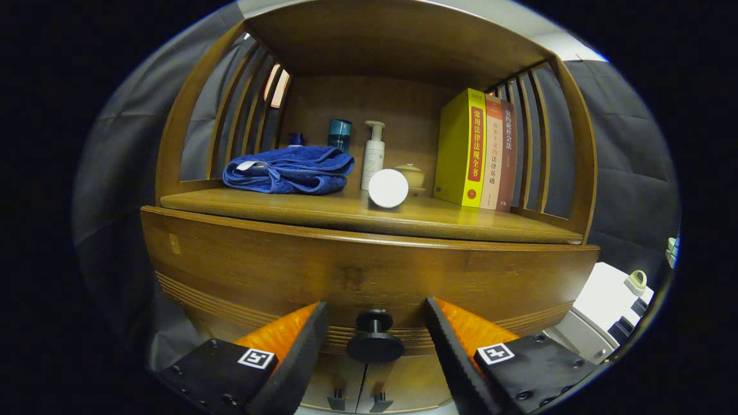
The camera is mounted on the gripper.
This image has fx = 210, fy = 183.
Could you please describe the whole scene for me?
A wooden cabinet with an open shelf stands in front of a two-fingered gripper with orange and black fingers. The shelf holds a blue towel, a few bottles, a small lidded pot, a round white object and some upright books. Dark grey fabric hangs around the cabinet, and a white object sits off to the right.

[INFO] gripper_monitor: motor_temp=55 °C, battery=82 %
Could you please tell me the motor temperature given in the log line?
55 °C

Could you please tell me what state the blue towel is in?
It is folded.

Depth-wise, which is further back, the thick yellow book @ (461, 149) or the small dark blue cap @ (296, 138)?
small dark blue cap

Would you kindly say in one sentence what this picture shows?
It shows a gripper facing a wooden cabinet whose open shelf holds a blue towel, bottles, a small pot, a round white object and books.

